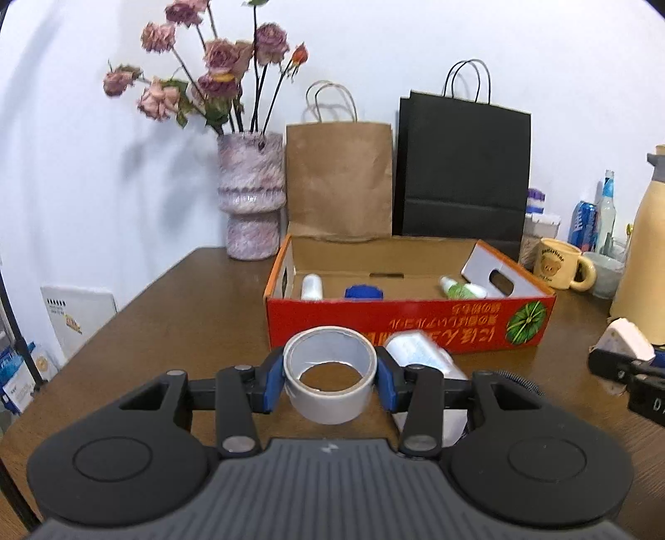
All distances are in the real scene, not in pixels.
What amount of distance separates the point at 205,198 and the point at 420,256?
0.48m

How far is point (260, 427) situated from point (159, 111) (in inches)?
18.17

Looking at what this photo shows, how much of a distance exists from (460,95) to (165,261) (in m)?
0.80

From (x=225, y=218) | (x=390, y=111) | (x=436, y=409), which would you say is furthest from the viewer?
(x=225, y=218)

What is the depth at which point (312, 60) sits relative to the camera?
53.0 centimetres

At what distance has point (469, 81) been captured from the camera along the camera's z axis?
52.8 cm

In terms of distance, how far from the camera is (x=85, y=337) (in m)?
0.82

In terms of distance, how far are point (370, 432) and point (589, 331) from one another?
1.248ft

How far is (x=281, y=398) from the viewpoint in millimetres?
256

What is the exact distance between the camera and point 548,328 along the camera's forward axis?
0.36 m

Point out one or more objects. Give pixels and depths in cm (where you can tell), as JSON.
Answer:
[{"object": "small white bottle", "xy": [312, 286], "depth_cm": 40.6}, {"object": "black paper bag", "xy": [463, 170], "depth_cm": 50.2}, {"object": "red cardboard box", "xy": [409, 323]}, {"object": "brown paper bag", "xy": [338, 178], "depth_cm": 56.4}, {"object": "green-labelled bottle", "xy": [461, 289], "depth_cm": 40.2}, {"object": "blue lid", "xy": [364, 291], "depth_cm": 42.1}]

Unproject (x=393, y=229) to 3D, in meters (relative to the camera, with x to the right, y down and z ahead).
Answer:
(0.122, -0.095, 0.595)

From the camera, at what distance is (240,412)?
7.3 centimetres

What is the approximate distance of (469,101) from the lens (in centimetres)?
45.8

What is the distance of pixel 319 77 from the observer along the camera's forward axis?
1.790ft

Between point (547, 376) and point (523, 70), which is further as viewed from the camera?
point (523, 70)

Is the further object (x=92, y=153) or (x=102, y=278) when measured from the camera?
(x=102, y=278)

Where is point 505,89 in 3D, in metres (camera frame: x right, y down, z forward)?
(0.394, -0.423, 0.524)
